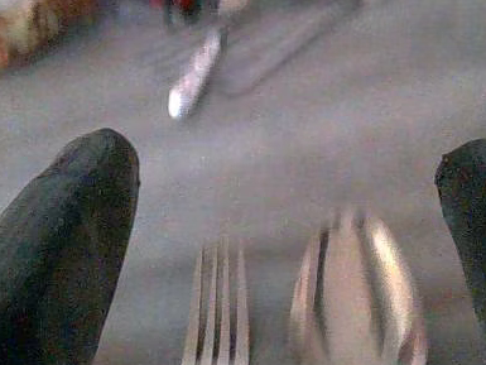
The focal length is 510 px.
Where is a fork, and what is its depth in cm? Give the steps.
Position in the image: (212, 363)
Edges: (186, 335), (249, 347)
Apparent size = sqrt((249 - 186)^2 + (347 - 335)^2) = 64 px
Actual size ≈ 2.2 cm
Distance from the camera = focal length * actual size / apparent size = 510 * 2.2 / 64 = 17.5 cm
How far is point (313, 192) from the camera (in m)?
0.213
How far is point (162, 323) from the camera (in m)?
0.176
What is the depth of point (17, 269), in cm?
6.1
